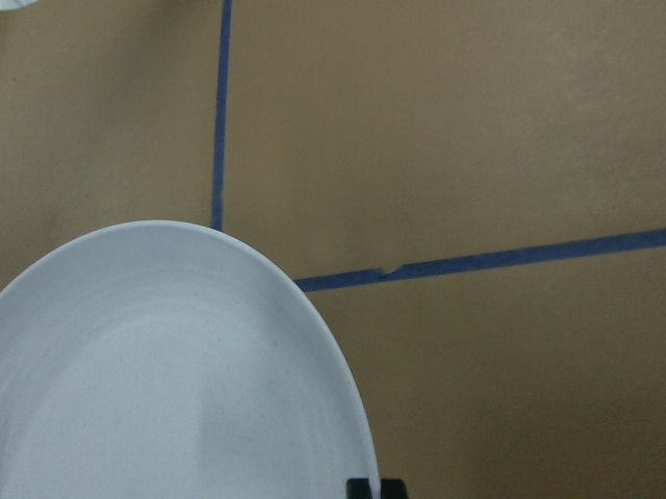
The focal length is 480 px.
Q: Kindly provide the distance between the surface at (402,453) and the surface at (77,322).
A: 18.2 centimetres
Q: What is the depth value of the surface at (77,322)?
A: 21.3 centimetres
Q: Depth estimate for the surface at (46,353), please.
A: 21.3 centimetres
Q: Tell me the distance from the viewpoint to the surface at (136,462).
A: 19.3 centimetres
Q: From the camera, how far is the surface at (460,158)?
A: 31.8 centimetres
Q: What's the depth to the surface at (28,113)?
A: 51.3 centimetres
